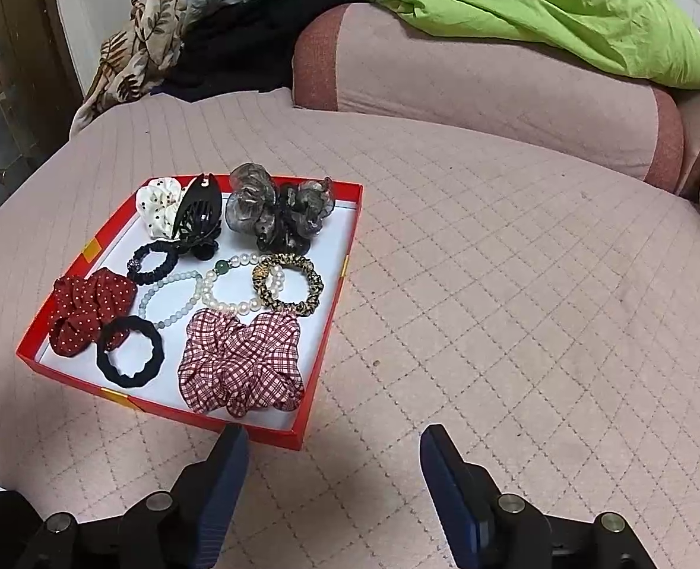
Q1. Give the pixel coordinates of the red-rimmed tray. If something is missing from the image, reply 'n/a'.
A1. x=317, y=366

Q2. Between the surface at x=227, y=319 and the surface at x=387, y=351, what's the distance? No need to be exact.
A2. About 0.12 meters

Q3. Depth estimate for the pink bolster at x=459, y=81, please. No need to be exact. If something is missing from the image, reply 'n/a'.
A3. About 0.55 meters

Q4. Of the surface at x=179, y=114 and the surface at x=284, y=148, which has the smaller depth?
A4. The surface at x=284, y=148

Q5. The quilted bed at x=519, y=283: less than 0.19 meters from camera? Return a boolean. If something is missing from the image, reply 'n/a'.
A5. False

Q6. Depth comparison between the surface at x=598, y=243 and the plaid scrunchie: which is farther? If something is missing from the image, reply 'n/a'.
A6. The surface at x=598, y=243

